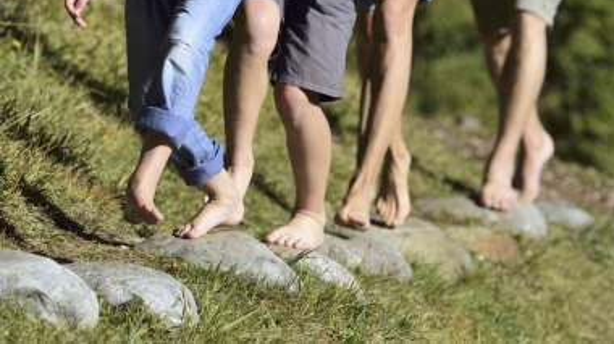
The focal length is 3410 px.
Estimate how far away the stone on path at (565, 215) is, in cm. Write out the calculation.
Endpoints: (537, 206), (593, 220)
Physical span ≈ 23.4 cm
Span in the image = sqrt((593 - 537)^2 + (220 - 206)^2) = 58 px
Distance = focal length * physical span / span in the image = 3410 * 23.4 / 58 = 1375.8 cm
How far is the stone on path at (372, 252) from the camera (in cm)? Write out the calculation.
Endpoints: (321, 250), (410, 265)
Physical span ≈ 27.1 cm
Span in the image = sqrt((410 - 321)^2 + (265 - 250)^2) = 90 px
Distance = focal length * physical span / span in the image = 3410 * 27.1 / 90 = 1026.8 cm
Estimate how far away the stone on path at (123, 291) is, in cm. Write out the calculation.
Endpoints: (68, 267), (198, 316)
Physical span ≈ 31.6 cm
Span in the image = sqrt((198 - 68)^2 + (316 - 267)^2) = 139 px
Distance = focal length * physical span / span in the image = 3410 * 31.6 / 139 = 775.2 cm
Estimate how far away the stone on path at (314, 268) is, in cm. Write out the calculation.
Endpoints: (267, 245), (362, 292)
Physical span ≈ 28.7 cm
Span in the image = sqrt((362 - 267)^2 + (292 - 245)^2) = 106 px
Distance = focal length * physical span / span in the image = 3410 * 28.7 / 106 = 923.3 cm
